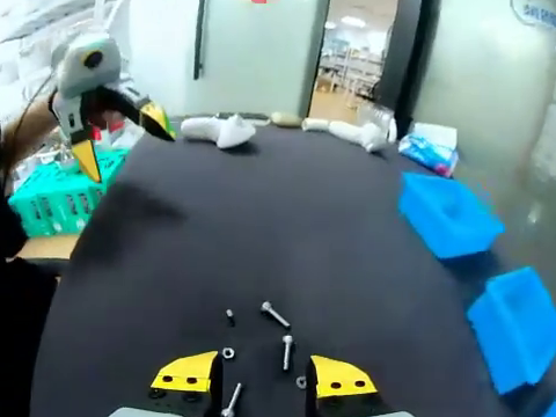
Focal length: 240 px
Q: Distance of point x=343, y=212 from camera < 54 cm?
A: Yes
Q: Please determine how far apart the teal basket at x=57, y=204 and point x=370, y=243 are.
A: Roughly 152.4 cm
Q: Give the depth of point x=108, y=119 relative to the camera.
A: Roughly 24.3 cm
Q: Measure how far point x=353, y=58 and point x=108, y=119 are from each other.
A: Roughly 433.3 cm
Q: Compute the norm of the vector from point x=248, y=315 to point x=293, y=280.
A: Roughly 5.2 cm
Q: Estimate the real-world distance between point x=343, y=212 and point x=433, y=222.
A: Roughly 11.8 cm
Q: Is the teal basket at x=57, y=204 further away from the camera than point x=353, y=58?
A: No
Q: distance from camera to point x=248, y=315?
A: Roughly 17.0 cm
